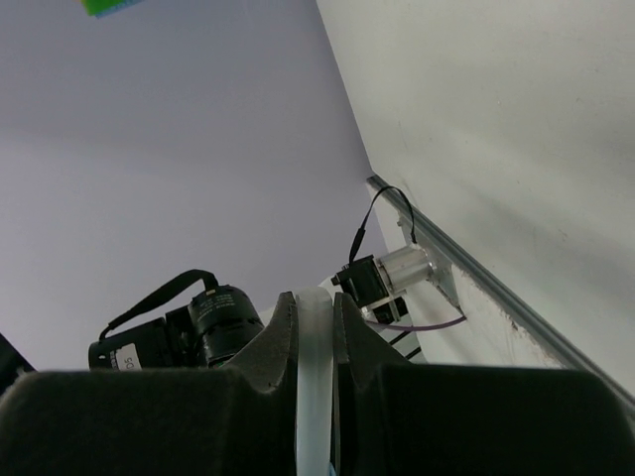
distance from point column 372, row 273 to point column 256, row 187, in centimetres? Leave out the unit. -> 35.8
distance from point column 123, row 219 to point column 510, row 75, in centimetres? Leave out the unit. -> 77.5
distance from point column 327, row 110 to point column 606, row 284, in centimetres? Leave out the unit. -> 64.4
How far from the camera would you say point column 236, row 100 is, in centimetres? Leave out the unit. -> 75.9
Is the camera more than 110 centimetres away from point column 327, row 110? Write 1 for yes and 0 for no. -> 0
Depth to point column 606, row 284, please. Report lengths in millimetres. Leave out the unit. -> 260
